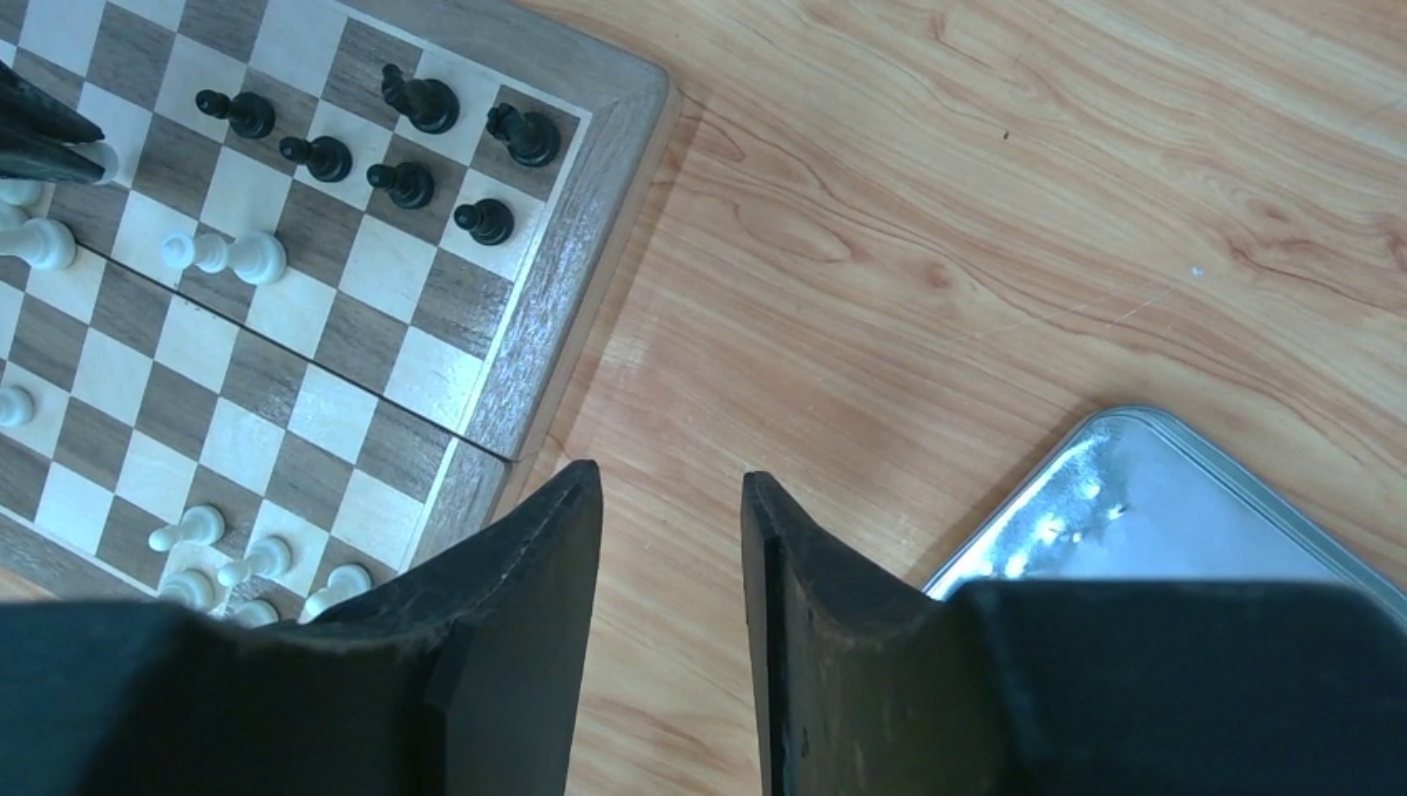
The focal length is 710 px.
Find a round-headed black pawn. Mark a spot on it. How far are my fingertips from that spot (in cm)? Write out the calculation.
Where the fingertips would meet: at (667, 480), depth ≈ 14.9 cm
Round-headed black pawn: at (485, 216), depth ≈ 23.8 cm
Forward = object depth − fingertip depth = 23.8 − 14.9 = 8.9 cm
Right of the fingertips ≈ -6.5 cm
Down from the fingertips ≈ -7.7 cm
Total distance = √(forward² + right² + down²) = √(8.9² + (-6.5)² + (-7.7)²) = 13.4 cm
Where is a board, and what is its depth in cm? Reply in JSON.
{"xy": [427, 322], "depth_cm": 25.2}
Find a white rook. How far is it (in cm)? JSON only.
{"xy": [198, 529], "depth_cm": 26.9}
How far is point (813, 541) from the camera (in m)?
0.098
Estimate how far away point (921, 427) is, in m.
0.254
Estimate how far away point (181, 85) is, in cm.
25.7
